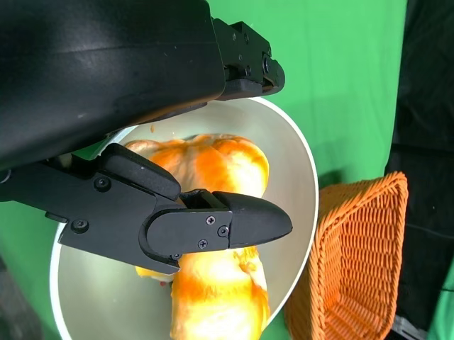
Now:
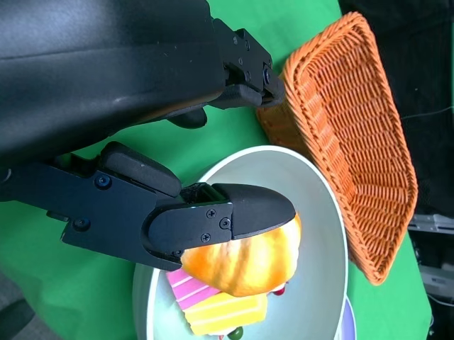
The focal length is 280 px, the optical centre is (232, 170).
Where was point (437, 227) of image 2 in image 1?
[401, 330]
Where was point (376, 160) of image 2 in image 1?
[366, 284]
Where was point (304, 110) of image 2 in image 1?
[320, 262]
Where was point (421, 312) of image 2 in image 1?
out of view
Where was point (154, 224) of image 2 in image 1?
on the gripper
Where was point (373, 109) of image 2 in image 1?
[382, 246]
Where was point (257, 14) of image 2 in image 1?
[317, 136]
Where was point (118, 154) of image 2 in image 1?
on the gripper
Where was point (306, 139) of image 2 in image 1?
[311, 283]
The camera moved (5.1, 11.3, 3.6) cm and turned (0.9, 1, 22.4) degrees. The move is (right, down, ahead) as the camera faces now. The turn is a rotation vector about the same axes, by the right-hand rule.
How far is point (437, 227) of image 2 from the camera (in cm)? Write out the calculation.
In image 1: (401, 330)
Lens distortion: small
Without the rotation = (401, 330) rotated by (-0.9, -1, -22.4) degrees = (444, 258)
Shift in y = 258 - 227 = 31 px
Pixels from centre = 258 - 170 = 88 px
Depth = (focal length · move down - pixels from centre · move ahead) / shift = (280 · 11.3 - 88 · 3.6) / 31 = (3164 - 316.8) / 31 = 2847.2 / 31 = 91.8 cm
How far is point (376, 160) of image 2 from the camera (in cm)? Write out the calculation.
In image 1: (366, 284)
Lens distortion: small
Without the rotation = (366, 284) rotated by (-0.9, -1, -22.4) degrees = (395, 229)
Shift in y = 229 - 160 = 69 px
Pixels from centre = 229 - 170 = 59 px
Depth = (focal length · move down - pixels from centre · move ahead) / shift = (280 · 11.3 - 59 · 3.6) / 69 = (3164 - 212.4) / 69 = 2951.6 / 69 = 42.8 cm
